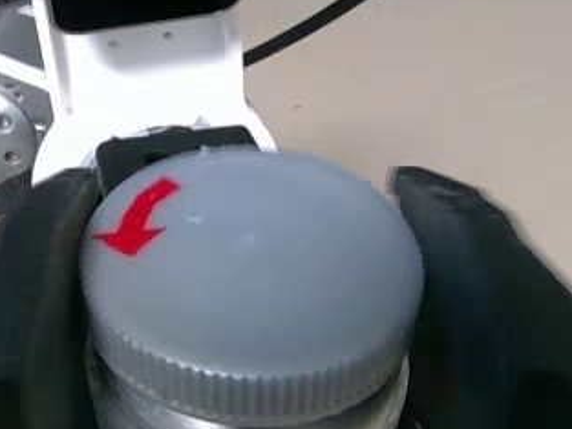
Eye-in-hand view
Depth-wise, which is further back, point (101, 256) or point (128, 61)?
=> point (128, 61)
Depth-wise, which is further back, point (278, 194) or point (516, 324)?
=> point (278, 194)
How far is point (318, 424) from where the picture was taken?
=> 98 mm
What's the distance to point (233, 280) from the camera position?
=> 97 mm
the depth at point (187, 302)?
=> 95 mm
How far is point (187, 302) located from point (233, 280)?
=> 7 mm
